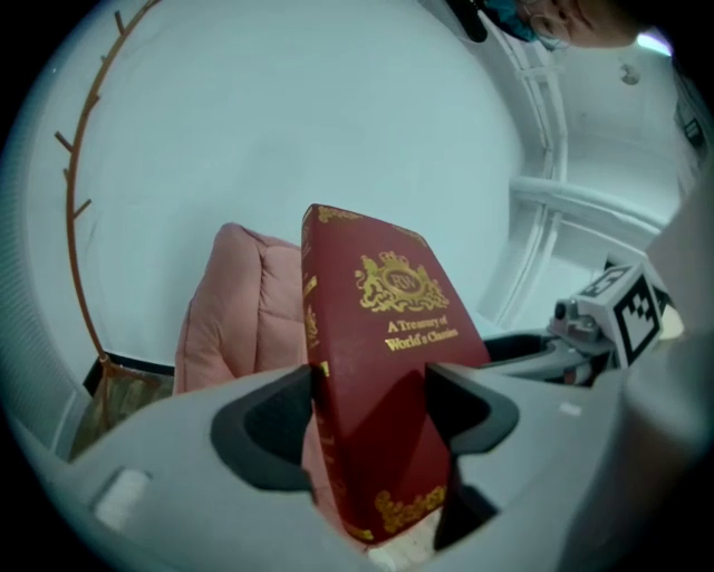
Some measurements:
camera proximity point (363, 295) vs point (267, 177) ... point (363, 295)
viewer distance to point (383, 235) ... 139 millimetres
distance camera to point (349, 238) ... 123 millimetres
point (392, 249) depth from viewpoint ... 135 millimetres
